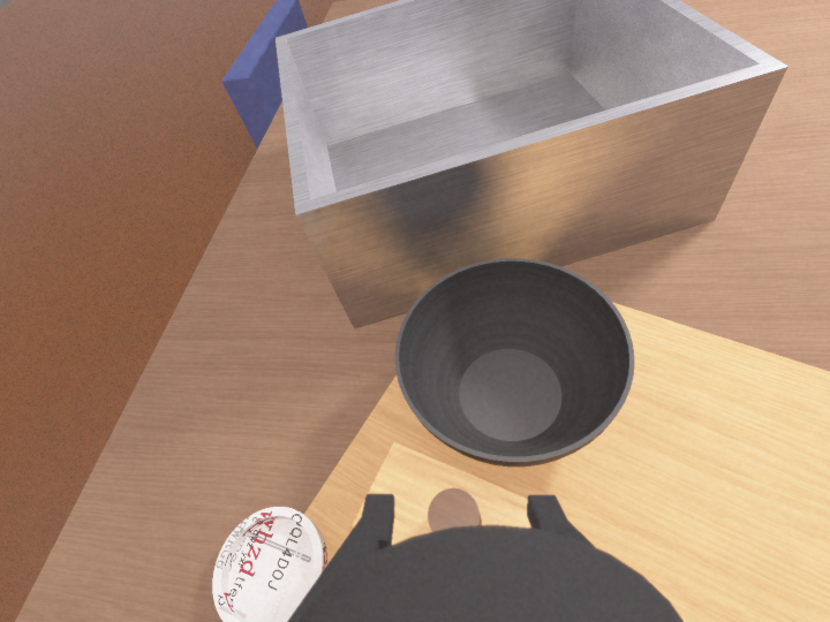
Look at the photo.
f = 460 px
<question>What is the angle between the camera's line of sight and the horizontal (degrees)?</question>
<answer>53°</answer>
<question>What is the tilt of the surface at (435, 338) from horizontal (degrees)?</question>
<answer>63°</answer>
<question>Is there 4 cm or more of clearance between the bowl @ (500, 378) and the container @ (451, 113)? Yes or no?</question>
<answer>no</answer>
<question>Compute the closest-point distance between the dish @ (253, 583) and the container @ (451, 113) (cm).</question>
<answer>11 cm</answer>
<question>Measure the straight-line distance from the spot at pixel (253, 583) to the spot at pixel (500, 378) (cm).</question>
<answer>16 cm</answer>
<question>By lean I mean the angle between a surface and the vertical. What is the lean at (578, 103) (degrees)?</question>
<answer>90°</answer>
